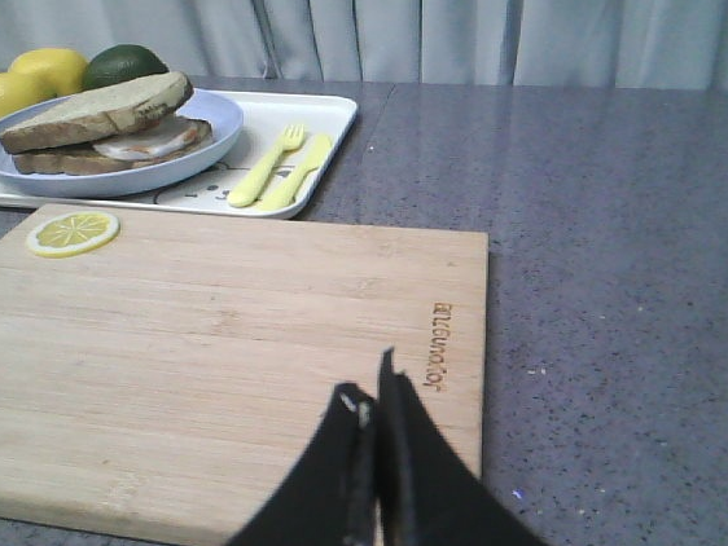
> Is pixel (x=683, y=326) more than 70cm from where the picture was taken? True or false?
false
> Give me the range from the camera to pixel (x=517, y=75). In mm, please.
Depth: 725mm.
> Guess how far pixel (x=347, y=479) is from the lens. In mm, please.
Around 81mm.
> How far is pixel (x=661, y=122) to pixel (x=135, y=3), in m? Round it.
They're about 0.61m apart.
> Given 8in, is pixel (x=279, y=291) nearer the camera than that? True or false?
false
